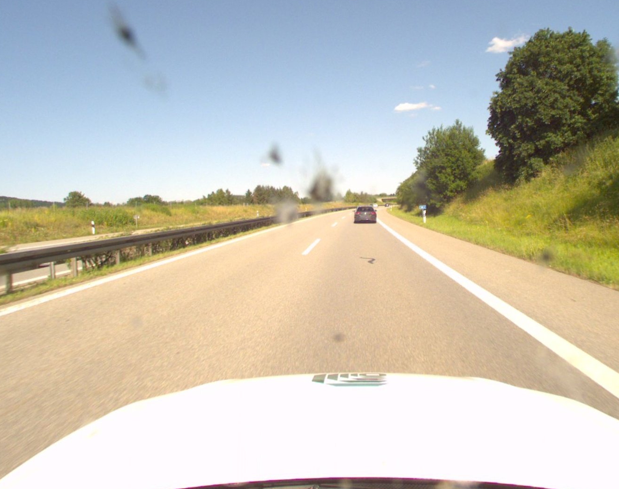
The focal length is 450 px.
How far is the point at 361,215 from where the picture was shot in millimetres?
33830

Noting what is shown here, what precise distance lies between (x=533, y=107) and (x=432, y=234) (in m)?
13.6

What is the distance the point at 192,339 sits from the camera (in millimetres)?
5636

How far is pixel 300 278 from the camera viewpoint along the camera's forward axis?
9.43 metres

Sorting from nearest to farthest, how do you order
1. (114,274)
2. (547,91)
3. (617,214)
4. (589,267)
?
(589,267)
(114,274)
(617,214)
(547,91)

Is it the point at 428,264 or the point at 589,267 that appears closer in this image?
the point at 589,267

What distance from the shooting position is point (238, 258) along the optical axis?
43.1ft

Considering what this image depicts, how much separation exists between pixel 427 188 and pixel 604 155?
1073 inches

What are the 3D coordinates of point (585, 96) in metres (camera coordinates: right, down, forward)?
(18.77, -9.91, 28.76)

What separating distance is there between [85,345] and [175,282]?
13.4ft

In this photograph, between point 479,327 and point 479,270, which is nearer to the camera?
point 479,327

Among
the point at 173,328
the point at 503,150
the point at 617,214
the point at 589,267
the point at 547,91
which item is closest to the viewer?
the point at 173,328

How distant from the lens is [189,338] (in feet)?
17.7

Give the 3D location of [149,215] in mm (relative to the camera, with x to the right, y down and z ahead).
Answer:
(-18501, -3524, 54751)

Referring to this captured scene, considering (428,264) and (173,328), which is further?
(428,264)

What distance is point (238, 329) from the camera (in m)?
5.81

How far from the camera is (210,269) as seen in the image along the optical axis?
36.4ft

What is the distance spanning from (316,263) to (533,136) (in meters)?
23.2

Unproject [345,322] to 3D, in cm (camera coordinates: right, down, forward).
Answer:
(48, 97, 596)

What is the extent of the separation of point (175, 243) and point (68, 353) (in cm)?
1231

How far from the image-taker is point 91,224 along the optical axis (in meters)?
41.9

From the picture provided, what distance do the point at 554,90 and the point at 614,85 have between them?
21.7 ft

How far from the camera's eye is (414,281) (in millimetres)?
8801
